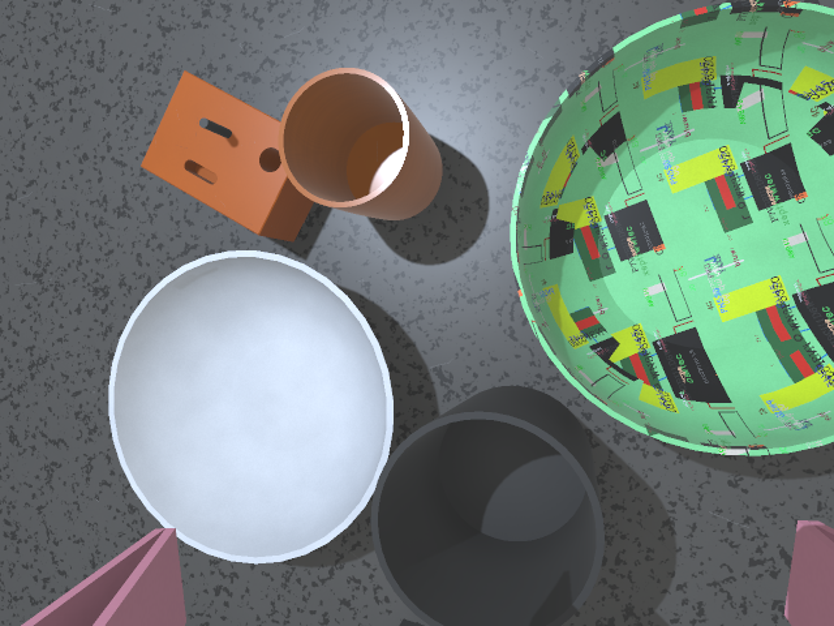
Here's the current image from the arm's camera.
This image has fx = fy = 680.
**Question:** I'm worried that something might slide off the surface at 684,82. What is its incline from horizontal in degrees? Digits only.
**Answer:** 58

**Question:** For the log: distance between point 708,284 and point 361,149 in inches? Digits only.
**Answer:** 6.8

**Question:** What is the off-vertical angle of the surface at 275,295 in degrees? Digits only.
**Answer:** 46

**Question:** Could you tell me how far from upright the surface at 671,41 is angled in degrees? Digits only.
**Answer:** 7

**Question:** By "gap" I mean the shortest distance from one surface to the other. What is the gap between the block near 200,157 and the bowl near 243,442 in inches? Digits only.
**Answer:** 0.4

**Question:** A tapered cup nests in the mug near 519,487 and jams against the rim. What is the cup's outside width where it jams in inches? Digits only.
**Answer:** 3.0

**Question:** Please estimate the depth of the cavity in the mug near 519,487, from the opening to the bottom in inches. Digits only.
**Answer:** 3.5

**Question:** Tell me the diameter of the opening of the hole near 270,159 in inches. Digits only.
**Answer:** 0.4

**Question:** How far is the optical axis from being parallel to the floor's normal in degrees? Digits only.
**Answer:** 14

